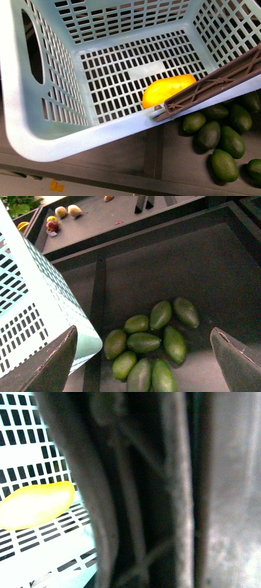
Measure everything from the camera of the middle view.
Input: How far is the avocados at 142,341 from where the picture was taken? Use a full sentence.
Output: The distance from the camera to the avocados at 142,341 is 0.450 m.
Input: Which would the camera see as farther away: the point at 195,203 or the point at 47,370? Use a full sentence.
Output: Between the point at 195,203 and the point at 47,370, the more distant from the lens is the point at 195,203.
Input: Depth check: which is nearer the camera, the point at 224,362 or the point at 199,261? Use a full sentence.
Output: Between the point at 224,362 and the point at 199,261, the one that comes first in depth is the point at 224,362.
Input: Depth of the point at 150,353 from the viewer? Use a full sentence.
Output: The range from the camera to the point at 150,353 is 0.462 m.
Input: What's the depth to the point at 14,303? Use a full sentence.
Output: The point at 14,303 appears at a camera distance of 0.404 m.
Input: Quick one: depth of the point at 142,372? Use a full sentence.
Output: The point at 142,372 has a depth from the camera of 0.401 m.
